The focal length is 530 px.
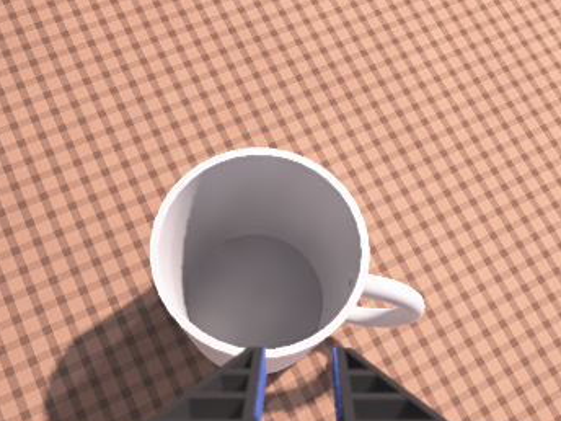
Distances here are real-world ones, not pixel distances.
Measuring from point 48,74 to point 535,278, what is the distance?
330 mm

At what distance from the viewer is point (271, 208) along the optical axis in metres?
0.273

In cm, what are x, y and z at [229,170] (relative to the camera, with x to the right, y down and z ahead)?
(-2.2, -1.6, 22.6)

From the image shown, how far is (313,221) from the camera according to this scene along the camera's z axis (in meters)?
0.261

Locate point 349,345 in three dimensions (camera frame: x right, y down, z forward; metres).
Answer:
(0.040, 0.078, 0.301)

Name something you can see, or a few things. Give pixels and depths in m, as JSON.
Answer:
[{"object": "mug", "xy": [268, 258], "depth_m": 0.311}]

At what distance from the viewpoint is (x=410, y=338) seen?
30.4 centimetres

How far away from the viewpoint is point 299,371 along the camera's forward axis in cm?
29.4

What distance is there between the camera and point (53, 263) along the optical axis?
30.6 cm

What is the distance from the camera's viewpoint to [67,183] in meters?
0.324

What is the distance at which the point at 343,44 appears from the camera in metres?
0.372

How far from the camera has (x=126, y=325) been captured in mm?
296
